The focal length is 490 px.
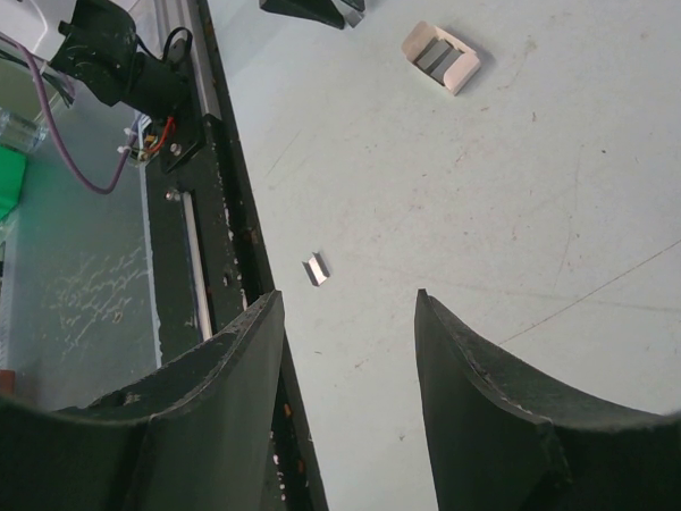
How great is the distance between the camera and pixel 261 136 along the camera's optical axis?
495 mm

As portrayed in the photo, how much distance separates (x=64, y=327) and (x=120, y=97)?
0.299 m

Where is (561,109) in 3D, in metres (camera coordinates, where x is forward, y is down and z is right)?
(0.310, -0.094, 0.142)

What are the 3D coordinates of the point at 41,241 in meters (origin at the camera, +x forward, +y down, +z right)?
(0.748, -0.022, -0.453)

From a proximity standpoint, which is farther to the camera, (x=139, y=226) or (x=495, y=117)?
(x=139, y=226)

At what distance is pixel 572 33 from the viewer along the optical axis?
1.048 feet

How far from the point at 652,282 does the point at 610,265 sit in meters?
0.022

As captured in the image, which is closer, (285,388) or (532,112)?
(532,112)

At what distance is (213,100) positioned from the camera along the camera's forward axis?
1.875 feet

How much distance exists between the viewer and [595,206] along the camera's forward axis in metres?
0.281

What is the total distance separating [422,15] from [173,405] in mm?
414

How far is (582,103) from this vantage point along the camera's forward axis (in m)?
0.302

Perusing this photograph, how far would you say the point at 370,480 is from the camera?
0.320 meters

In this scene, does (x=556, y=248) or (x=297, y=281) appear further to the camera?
(x=297, y=281)

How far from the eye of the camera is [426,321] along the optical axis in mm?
128

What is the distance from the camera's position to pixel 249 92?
0.530 metres

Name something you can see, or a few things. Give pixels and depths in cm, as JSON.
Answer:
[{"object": "table", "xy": [351, 299], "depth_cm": 37.0}]

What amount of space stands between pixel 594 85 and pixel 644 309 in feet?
0.470
